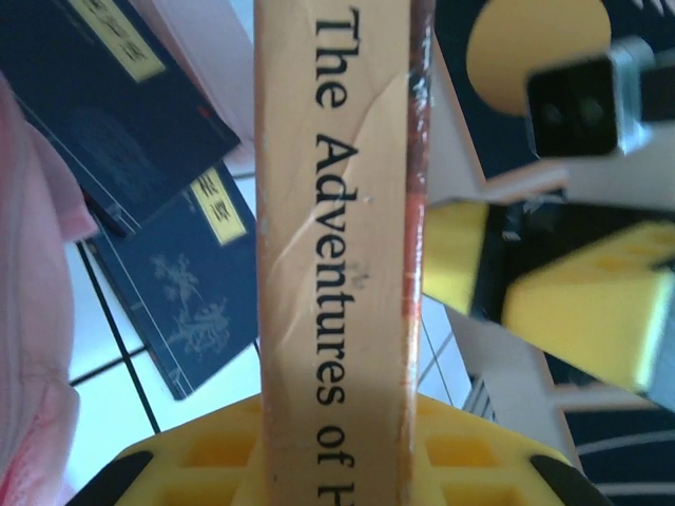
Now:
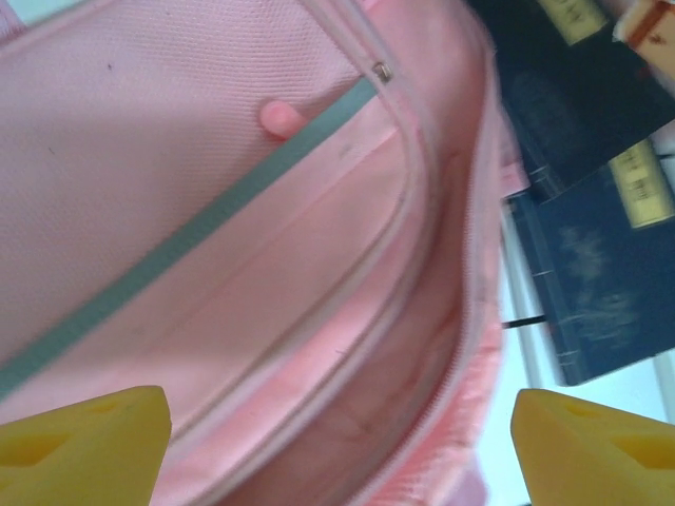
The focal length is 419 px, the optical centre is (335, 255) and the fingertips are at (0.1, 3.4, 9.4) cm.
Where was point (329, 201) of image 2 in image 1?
out of view
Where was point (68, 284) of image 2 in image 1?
out of view
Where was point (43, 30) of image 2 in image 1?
out of view
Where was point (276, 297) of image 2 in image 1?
out of view
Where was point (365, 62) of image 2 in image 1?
out of view
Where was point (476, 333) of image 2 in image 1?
[21, 415]
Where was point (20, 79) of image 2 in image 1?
out of view
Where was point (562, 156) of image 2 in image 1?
[140, 189]
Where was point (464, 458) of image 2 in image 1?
out of view
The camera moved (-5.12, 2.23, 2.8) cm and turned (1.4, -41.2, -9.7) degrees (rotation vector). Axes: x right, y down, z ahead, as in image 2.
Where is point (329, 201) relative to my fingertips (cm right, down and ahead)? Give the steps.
In image 1: out of view, so can't triangulate
Depth by eye ~ 17.4 cm
Right of the camera = (x - centre x) * depth / focal length = (329 - 335) * 17.4 / 419 = -0.2 cm
Down from the camera = (y - centre y) * depth / focal length = (201 - 255) * 17.4 / 419 = -2.2 cm
From the fingertips = (right, down, depth) - fingertips = (-0.2, -2.2, 17.4) - (0.1, 3.4, 9.4) = (-0.3, -5.6, 8.0) cm
If I closed now, would that point be between the fingertips? no
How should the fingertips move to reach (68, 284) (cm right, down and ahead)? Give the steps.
In image 1: out of view, so can't triangulate
Depth by eye ~ 14.5 cm
Right of the camera ~ -9.4 cm
Down from the camera ~ 1.0 cm
From the fingertips = (right, down, depth) - fingertips = (-9.4, 1.0, 14.5) - (0.1, 3.4, 9.4) = (-9.5, -2.4, 5.1) cm
If I closed now, would that point be between the fingertips? no
